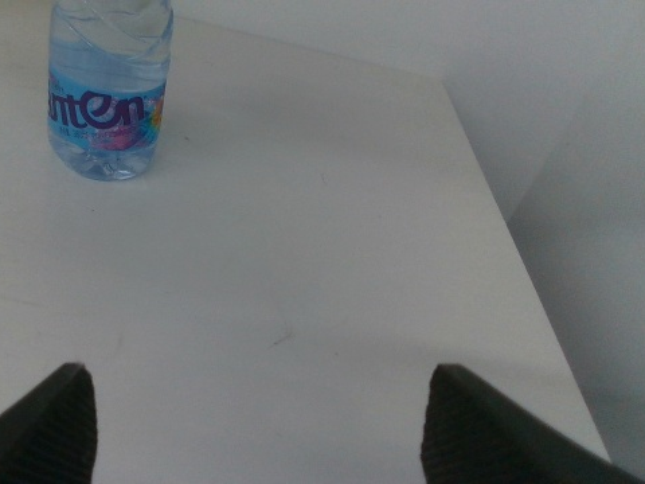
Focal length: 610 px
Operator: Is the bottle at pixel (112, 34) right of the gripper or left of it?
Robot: left
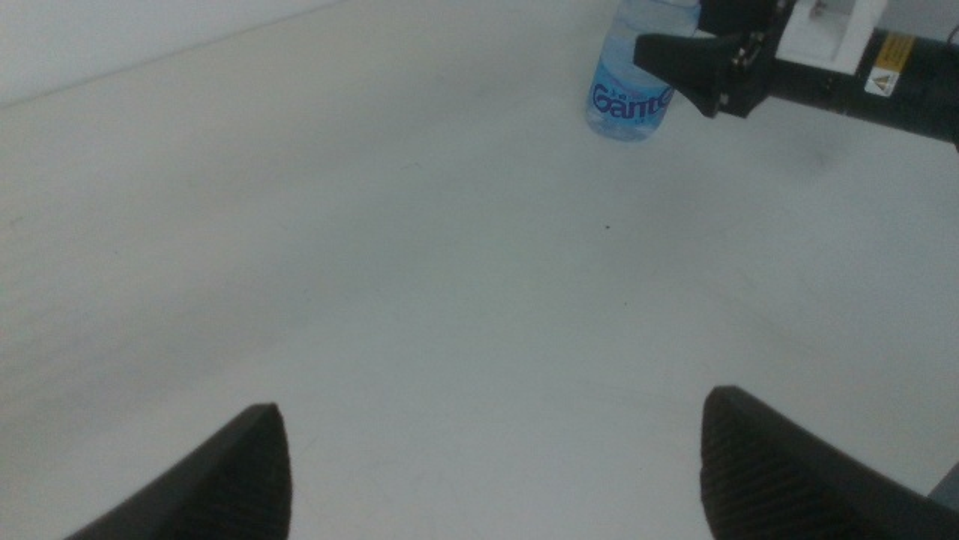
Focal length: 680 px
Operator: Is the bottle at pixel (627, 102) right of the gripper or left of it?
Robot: right
